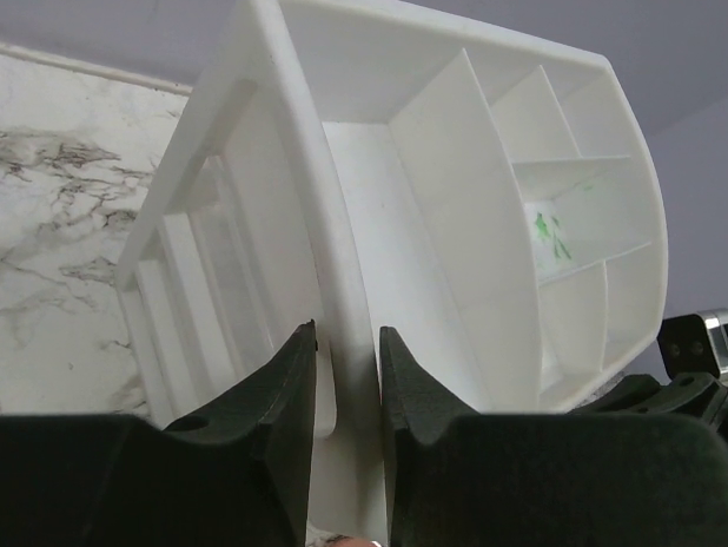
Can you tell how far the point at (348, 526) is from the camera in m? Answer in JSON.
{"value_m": 0.138}
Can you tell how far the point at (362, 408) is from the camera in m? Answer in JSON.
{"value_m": 0.126}
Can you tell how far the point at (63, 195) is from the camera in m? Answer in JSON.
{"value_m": 0.331}
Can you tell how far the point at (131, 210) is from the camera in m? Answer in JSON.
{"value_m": 0.354}
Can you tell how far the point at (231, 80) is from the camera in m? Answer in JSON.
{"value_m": 0.153}
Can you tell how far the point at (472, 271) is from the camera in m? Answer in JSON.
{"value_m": 0.233}
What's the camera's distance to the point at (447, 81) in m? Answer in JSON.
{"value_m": 0.219}
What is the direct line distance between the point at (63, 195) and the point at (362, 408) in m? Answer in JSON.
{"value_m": 0.311}
